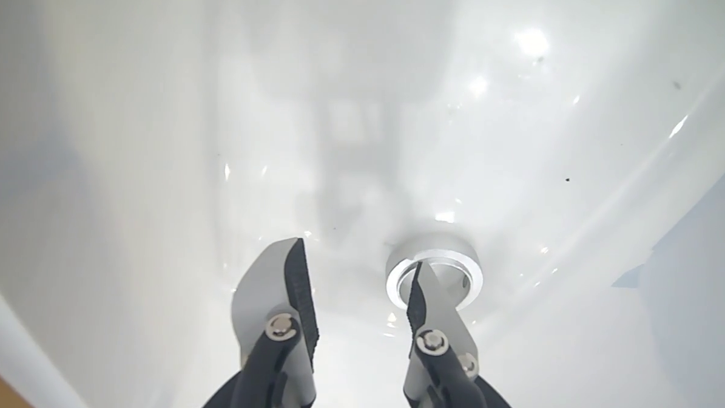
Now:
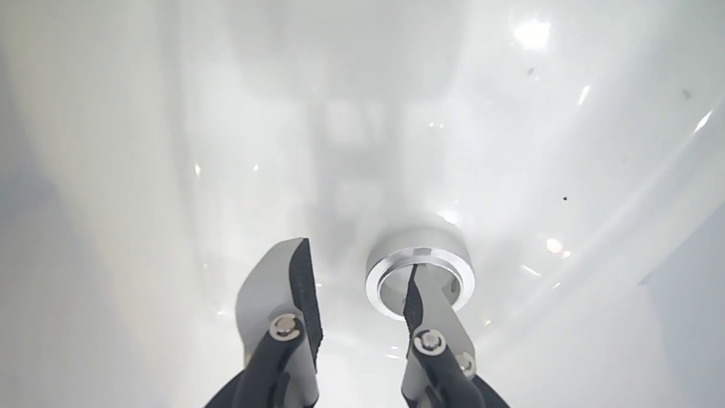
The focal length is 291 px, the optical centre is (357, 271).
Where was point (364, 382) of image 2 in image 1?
[364, 370]
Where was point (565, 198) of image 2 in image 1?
[561, 186]
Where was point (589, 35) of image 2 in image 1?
[586, 34]
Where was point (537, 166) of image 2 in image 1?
[537, 155]
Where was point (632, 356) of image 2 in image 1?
[622, 345]
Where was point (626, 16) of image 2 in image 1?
[620, 17]
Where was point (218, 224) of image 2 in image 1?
[231, 207]
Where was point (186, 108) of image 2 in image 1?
[208, 92]
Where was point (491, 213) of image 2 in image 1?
[492, 200]
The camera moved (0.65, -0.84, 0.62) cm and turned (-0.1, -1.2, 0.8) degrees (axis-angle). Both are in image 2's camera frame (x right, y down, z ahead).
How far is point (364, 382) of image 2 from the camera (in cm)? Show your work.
Same point in image 1: (364, 370)
Lens distortion: small
With the camera's turn undone = (364, 370) rotated by (0.1, 1.2, -0.8) degrees = (371, 369)
Disparity in y = 369 - 382 = -13 px
Pixels from centre = 369 - 271 = 98 px
Depth = (focal length * move down - pixels from centre * move ahead) / disparity = (291 * (-0.84) - 98 * 0.62) / (-13) = (-244.44 - 60.76) / (-13) = -305.2 / (-13) = 23.5 cm
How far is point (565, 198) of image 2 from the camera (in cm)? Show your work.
Same point in image 1: (561, 186)
Lens distortion: small
With the camera's turn undone = (561, 186) rotated by (0.1, 1.2, -0.8) degrees = (569, 181)
Disparity in y = 181 - 198 = -17 px
Pixels from centre = 181 - 271 = -90 px
Depth = (focal length * move down - pixels from centre * move ahead) / disparity = (291 * (-0.84) - (-90) * 0.62) / (-17) = (-244.44 - (-55.8)) / (-17) = -188.64 / (-17) = 11.1 cm
